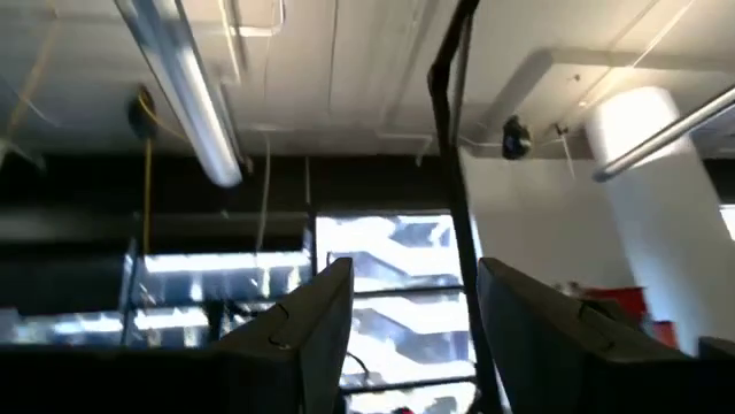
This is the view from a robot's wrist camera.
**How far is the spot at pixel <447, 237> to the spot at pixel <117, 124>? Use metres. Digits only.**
2.89

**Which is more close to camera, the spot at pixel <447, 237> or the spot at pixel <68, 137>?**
spot at pixel <68, 137>

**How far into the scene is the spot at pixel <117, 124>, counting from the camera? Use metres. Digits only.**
2.72

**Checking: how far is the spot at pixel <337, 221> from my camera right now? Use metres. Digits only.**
3.52

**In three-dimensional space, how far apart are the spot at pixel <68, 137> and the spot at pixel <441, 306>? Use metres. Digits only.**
3.32

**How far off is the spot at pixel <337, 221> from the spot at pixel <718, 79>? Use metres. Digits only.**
3.17

